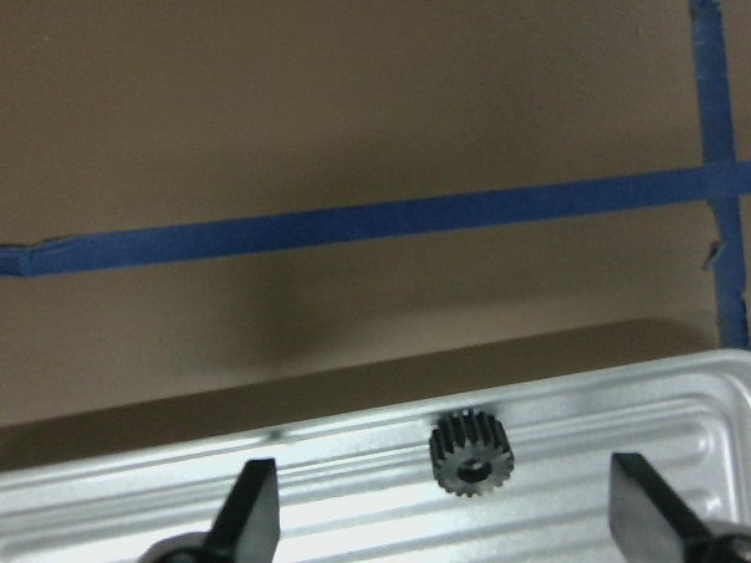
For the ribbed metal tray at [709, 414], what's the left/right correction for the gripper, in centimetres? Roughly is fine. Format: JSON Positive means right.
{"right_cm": 8}
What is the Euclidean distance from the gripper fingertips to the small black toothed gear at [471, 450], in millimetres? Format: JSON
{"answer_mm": 14}
